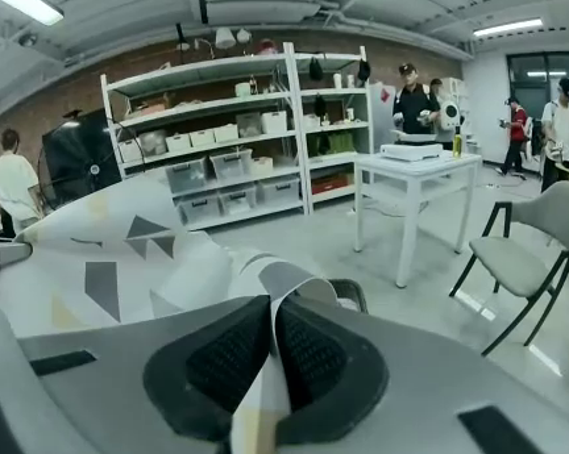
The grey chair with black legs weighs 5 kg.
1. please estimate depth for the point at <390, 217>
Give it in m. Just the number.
2.08
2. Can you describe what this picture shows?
A gripper holds a pale cloth or sheet with grey and yellow geometric shapes in a room with white shelves, a white table, a grey chair and several people.
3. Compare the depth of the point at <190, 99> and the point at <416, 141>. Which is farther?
point at <190, 99>
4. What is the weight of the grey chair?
The grey chair weighs 5 kg.
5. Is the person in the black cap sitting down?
No, the person in the black cap is standing.
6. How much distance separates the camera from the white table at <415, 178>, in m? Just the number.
0.89
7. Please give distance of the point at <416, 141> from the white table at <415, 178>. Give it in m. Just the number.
0.55
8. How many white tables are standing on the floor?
Just one.
